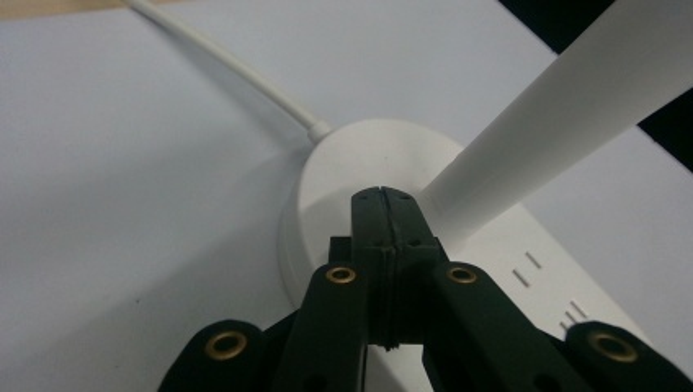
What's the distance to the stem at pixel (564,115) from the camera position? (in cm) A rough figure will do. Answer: 8 cm
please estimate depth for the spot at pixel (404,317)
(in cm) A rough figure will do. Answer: 8 cm
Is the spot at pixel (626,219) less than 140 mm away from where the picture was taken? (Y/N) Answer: N
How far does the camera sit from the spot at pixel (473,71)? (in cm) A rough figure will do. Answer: 26 cm
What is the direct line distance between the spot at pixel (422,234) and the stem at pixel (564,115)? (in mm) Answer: 40 mm
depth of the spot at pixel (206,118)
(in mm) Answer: 153 mm
